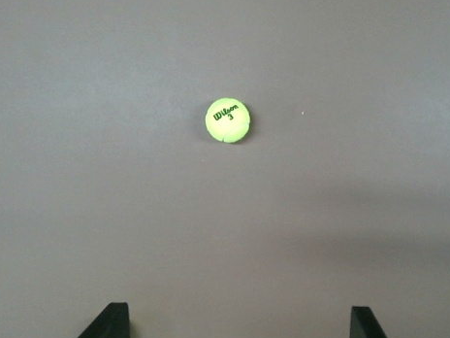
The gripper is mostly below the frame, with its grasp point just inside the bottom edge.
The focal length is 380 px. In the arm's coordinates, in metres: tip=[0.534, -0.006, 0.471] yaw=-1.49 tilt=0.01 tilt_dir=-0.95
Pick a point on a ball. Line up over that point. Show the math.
Ball: pixel (227, 119)
Where the gripper would land: (255, 198)
Offset right in the image: about -0.039 m
Offset up in the image: about 0.127 m
Image right, in the arm's axes = (cos(yaw), sin(yaw)) = (cos(-1.49), sin(-1.49)) = (0.081, -0.997)
Image up, in the arm's axes = (-sin(yaw), cos(yaw)) = (0.997, 0.081)
Move = offset right * image right + offset up * image up = -0.039 * (0.081, -0.997) + 0.127 * (0.997, 0.081) = (0.123, 0.049) m
Goal = tip + move = (0.534, -0.006) + (0.123, 0.049) = (0.657, 0.043) m
Distance to move = sqrt(0.123^2 + 0.049^2) = 0.132 m
Lined up to begin with (within 0.02 m)? 0.132 >= 0.02, so no
